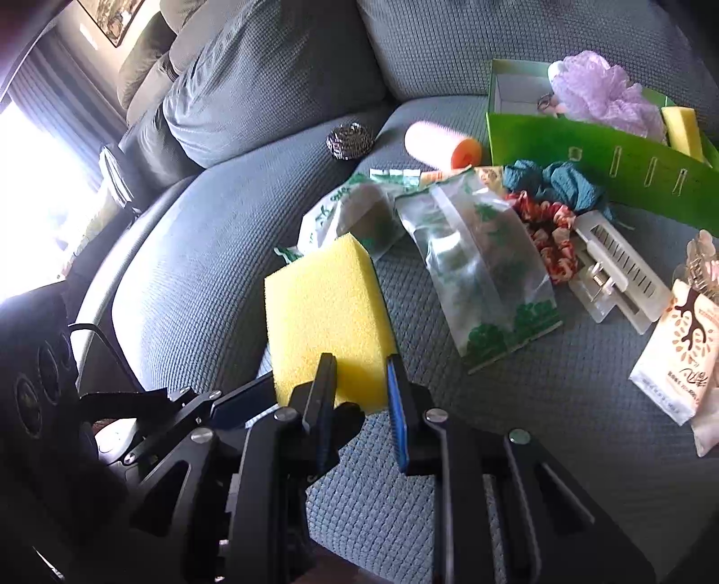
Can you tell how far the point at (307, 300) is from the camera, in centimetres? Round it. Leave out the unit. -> 14
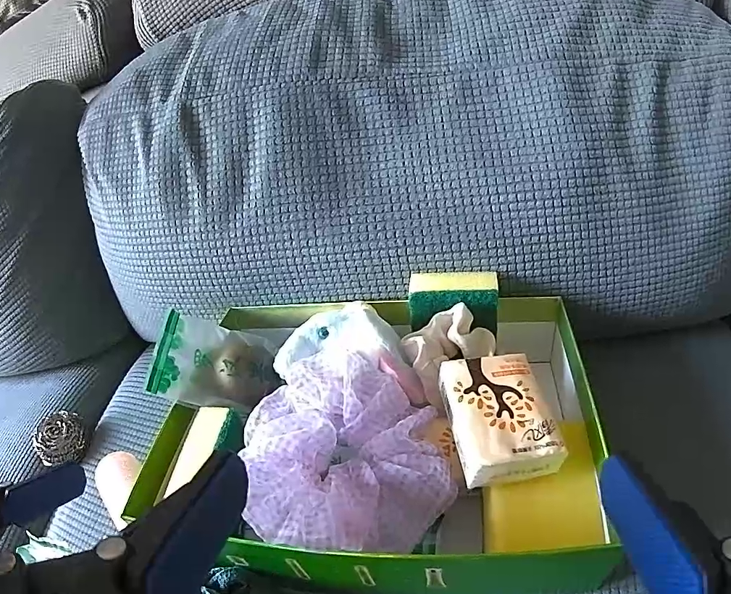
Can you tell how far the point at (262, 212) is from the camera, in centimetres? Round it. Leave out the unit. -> 32
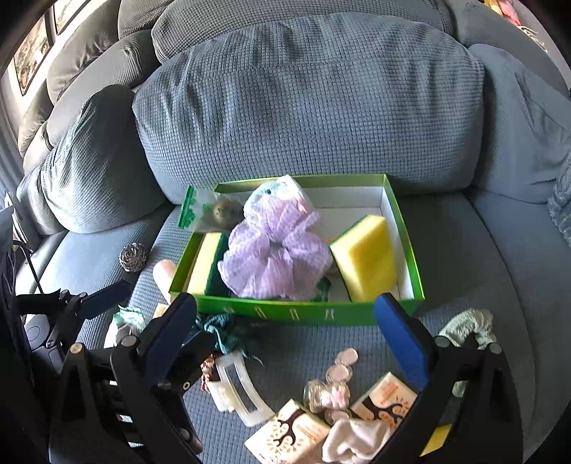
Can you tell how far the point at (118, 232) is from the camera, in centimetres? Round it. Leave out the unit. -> 43
